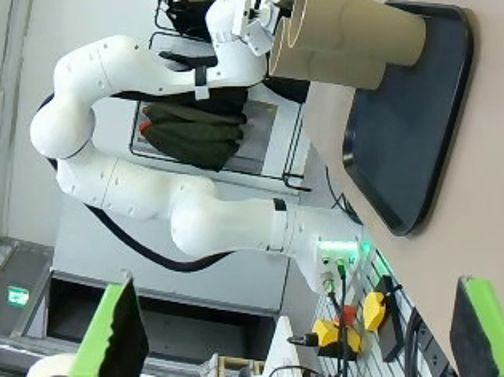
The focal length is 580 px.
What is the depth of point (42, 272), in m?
4.60
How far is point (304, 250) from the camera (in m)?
1.15
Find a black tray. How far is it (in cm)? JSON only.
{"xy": [399, 133], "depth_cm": 72.4}
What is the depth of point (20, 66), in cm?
419.6
